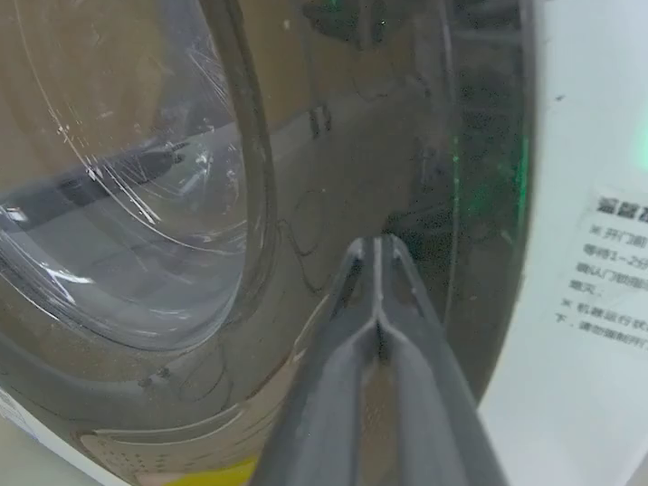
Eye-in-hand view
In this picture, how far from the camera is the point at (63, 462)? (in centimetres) approximately 57.7 cm
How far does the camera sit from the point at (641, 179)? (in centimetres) approximately 10.4 cm
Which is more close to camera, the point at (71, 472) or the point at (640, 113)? the point at (640, 113)
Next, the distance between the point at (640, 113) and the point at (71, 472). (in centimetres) approximately 67.5 cm
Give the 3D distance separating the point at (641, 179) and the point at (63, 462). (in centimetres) approximately 68.1 cm
